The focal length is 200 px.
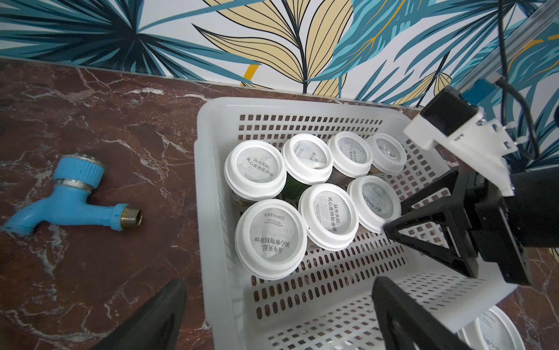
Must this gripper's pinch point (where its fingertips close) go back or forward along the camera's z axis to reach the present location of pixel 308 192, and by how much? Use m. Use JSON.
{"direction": "forward", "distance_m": 0.132}

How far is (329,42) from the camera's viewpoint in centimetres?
42.4

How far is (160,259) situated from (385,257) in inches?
12.32

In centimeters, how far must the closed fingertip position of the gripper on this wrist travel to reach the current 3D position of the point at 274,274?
8.7

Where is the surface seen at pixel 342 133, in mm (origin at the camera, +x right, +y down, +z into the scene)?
(95, -56, 293)

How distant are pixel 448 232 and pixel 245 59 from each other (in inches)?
16.58

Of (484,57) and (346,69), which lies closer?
(346,69)

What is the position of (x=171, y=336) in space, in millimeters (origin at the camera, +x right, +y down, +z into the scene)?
(-46, 64, 83)

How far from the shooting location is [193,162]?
29.6 cm

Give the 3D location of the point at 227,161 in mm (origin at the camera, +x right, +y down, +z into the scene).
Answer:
(-57, -13, 218)

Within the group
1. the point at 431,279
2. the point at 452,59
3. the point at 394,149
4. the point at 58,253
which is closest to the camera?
the point at 58,253

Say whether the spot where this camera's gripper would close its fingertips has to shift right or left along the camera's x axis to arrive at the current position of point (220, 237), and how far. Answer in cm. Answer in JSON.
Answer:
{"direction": "left", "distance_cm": 4.6}

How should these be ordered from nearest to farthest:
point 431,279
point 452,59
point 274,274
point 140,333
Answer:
point 140,333 < point 274,274 < point 431,279 < point 452,59

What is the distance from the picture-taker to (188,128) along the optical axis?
324 mm

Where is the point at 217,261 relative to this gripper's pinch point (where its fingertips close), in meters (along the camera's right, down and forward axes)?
(-0.045, 0.009, 0.048)

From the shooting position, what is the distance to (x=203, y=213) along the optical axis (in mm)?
157

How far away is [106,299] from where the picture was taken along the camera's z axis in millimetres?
192

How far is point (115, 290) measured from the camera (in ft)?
0.647

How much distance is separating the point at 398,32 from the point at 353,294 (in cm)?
51.9

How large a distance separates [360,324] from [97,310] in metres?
0.252

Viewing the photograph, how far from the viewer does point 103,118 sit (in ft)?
0.947

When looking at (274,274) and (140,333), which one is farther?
(274,274)

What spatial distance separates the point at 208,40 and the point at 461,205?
1.418ft

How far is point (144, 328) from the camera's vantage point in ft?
0.218

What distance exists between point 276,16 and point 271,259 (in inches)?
15.35

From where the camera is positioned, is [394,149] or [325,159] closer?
[325,159]

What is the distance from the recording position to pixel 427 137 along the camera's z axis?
17.8 cm
